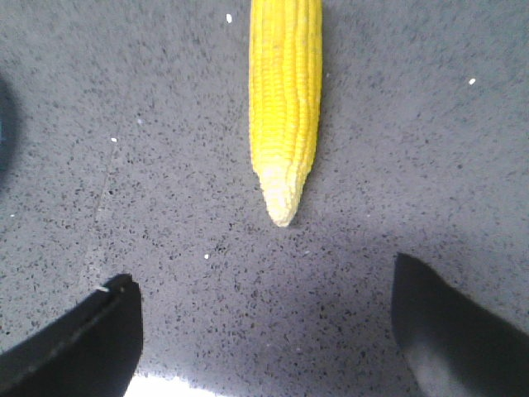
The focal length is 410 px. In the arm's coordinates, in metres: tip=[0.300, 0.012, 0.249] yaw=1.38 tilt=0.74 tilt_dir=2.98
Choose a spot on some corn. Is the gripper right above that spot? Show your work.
Corn: pixel (285, 26)
Where the gripper would land: (277, 328)
Offset right in the picture ≈ 0.011 m
Offset up in the picture ≈ 0.180 m
Picture right, in the arm's axes = (cos(yaw), sin(yaw)) = (cos(1.38), sin(1.38)) = (0.190, 0.982)
Picture up, in the arm's axes = (-sin(yaw), cos(yaw)) = (-0.982, 0.190)
Move = offset right · picture right + offset up · picture up = 0.011 · (0.190, 0.982) + 0.180 · (-0.982, 0.190) = (-0.175, 0.045) m
Target = tip + move = (0.300, 0.012) + (-0.175, 0.045) = (0.125, 0.057) m
Distance to move = √((-0.175)² + 0.045²) = 0.181 m
Lined up (within 0.02 m)? 0.181 ≥ 0.02, so no
